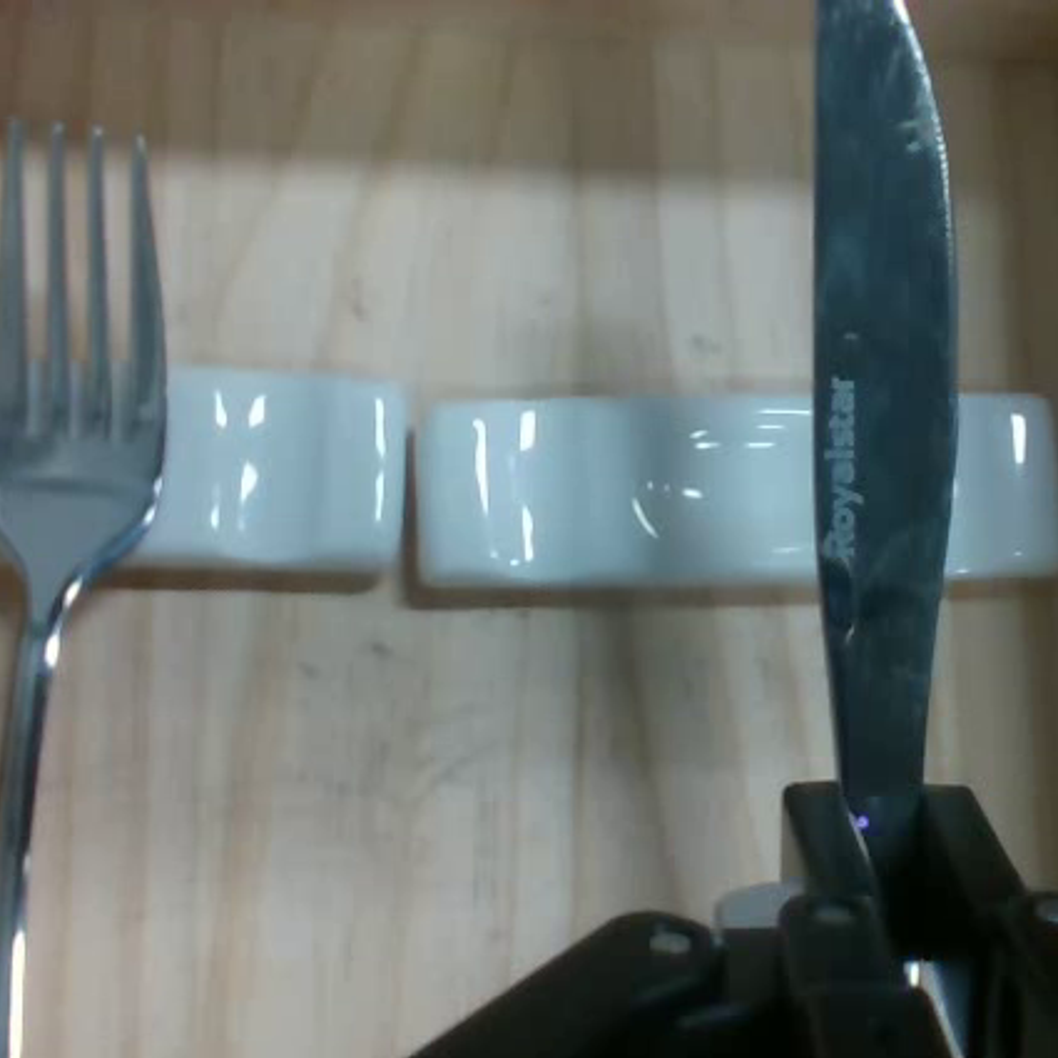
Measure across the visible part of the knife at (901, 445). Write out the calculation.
Physical size: about 1.6 cm
Opposite edges: (815, 445), (954, 445)
Size in the image = 954 - 815 = 139 px
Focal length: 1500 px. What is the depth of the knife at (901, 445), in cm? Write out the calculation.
Distance = focal length * physical size / size in the image = 1500 * 1.6 / 139 = 17.3 cm
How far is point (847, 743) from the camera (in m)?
0.18
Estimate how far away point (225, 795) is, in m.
0.25
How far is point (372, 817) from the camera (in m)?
0.25
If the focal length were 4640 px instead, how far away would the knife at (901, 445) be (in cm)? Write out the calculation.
Distance = focal length * physical size / size in the image = 4640 * 1.6 / 139 = 53.4 cm
